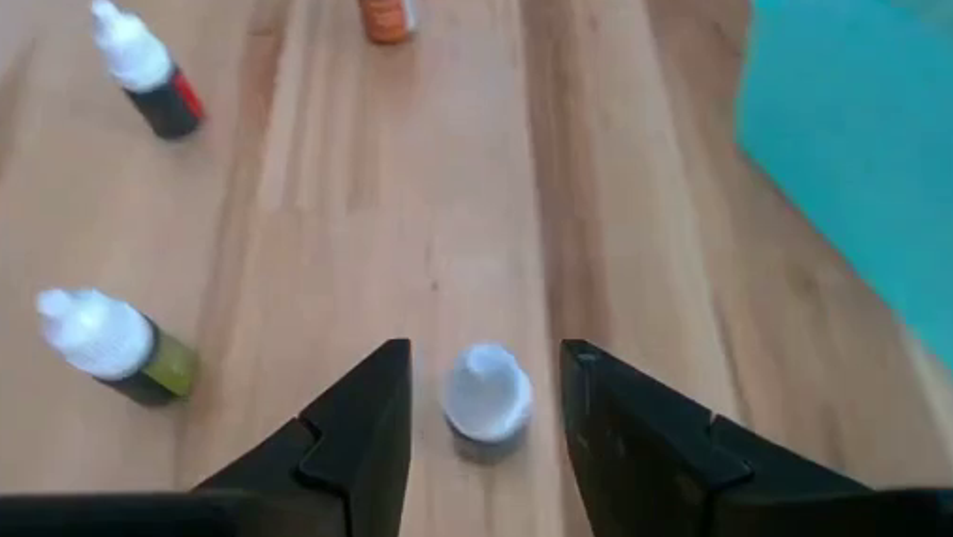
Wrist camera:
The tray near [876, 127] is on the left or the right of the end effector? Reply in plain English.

The tray near [876, 127]? right.

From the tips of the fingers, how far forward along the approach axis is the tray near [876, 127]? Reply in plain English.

Approximately 40 mm.

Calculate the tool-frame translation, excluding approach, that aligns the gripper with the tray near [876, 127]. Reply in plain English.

Go 88 mm to the right and 36 mm up.

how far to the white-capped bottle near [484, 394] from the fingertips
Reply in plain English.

I estimate 21 mm.

